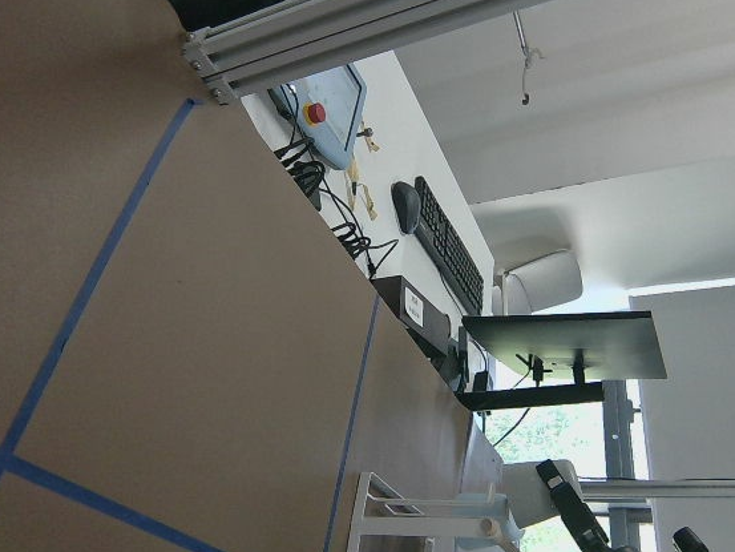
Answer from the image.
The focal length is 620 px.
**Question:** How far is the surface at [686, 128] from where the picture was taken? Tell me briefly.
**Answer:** 221.4 cm, roughly.

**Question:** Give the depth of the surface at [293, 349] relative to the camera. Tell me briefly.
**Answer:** 68.0 cm or so.

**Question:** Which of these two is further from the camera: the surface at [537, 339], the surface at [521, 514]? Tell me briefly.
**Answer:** The more distant is the surface at [537, 339].

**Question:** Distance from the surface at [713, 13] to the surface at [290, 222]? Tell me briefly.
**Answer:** Around 242.2 cm.

